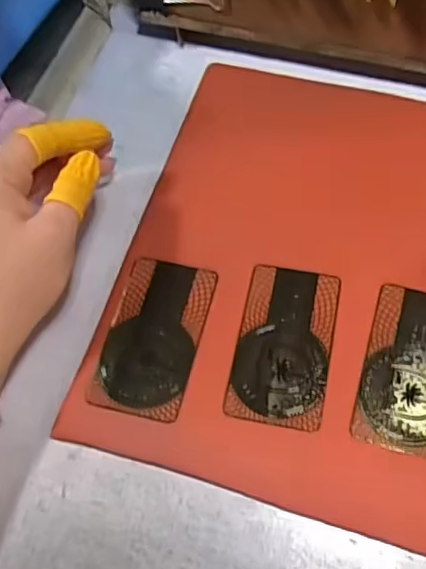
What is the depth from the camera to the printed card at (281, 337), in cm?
30.2
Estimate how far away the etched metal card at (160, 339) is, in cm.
30.8
